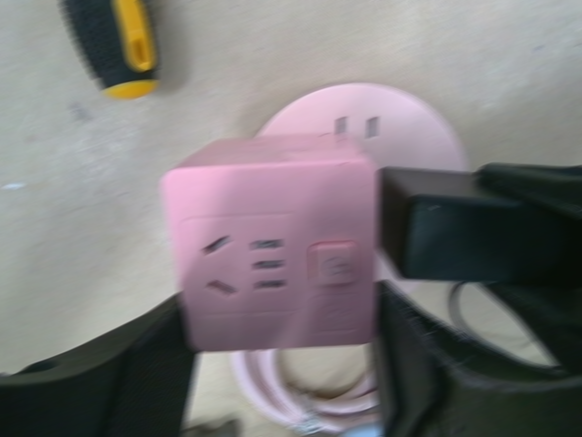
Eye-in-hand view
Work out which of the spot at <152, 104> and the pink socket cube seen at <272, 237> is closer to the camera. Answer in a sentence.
It's the pink socket cube seen at <272, 237>.
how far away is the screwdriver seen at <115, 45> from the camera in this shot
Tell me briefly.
Around 5.9 inches.
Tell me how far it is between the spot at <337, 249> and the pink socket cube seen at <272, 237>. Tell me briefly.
Approximately 0.7 inches.
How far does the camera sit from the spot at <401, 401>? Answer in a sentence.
That's 3.9 inches.
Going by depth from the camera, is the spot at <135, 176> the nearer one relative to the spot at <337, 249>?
No.
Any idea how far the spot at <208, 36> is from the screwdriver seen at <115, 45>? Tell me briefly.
~1.6 inches
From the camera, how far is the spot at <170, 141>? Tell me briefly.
Estimated at 7.5 inches.
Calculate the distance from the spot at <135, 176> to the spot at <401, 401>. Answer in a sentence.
They're about 6.2 inches apart.
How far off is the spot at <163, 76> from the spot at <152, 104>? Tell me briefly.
Estimated: 0.5 inches.
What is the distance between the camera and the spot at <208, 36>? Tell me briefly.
6.9 inches from the camera.
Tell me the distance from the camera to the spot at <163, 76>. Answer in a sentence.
The spot at <163, 76> sits about 7.2 inches away.
